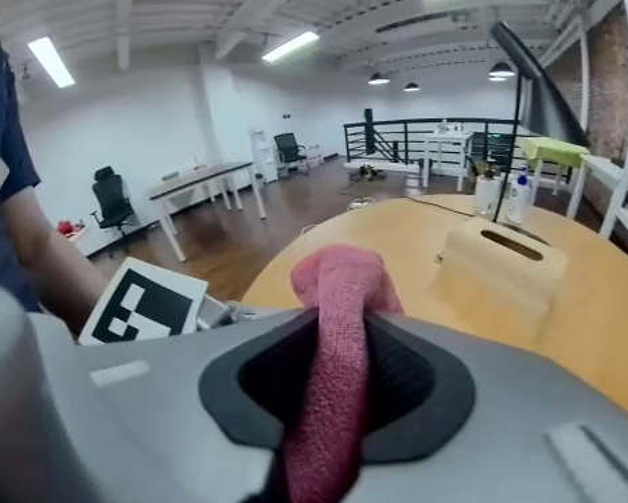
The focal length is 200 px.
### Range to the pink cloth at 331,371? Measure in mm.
88

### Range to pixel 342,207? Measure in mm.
2499

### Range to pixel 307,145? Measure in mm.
4395

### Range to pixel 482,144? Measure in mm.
2294

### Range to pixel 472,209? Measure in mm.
521

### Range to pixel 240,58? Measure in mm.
2768

